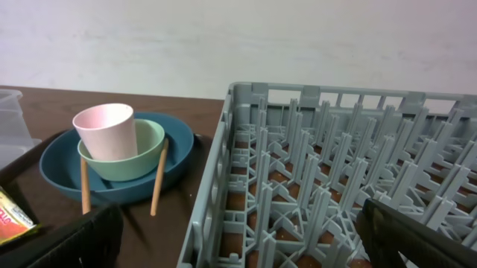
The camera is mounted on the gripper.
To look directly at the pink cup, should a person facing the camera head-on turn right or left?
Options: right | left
right
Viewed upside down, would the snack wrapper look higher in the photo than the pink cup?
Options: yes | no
yes
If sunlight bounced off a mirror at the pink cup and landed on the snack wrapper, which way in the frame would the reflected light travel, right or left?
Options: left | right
left
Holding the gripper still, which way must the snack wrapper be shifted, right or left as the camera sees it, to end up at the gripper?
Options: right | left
right
